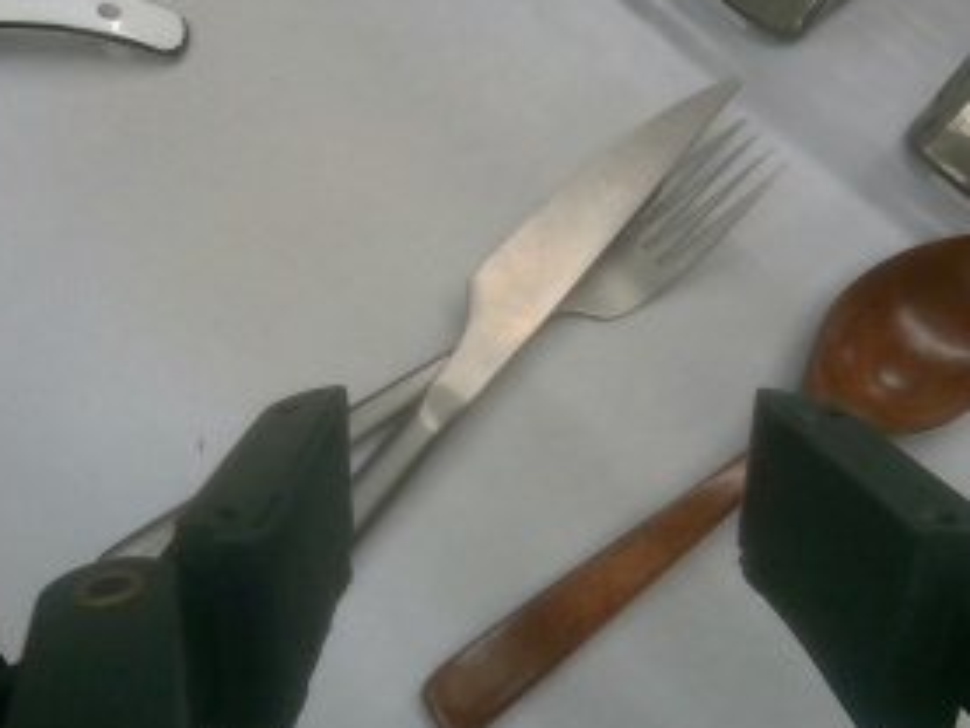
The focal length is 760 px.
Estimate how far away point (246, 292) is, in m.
0.20
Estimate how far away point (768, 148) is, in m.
0.22
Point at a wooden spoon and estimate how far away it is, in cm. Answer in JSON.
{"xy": [929, 323], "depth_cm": 18.4}
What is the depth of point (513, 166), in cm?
21.5
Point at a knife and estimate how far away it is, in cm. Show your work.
Location: (523, 281)
Opposite edges: (488, 260), (551, 314)
Apparent span = sqrt((551 - 488)^2 + (314 - 260)^2) = 83 px
Real span ≈ 2.1 cm
Depth = focal length * real span / apparent span = 760 * 2.1 / 83 = 19.2 cm
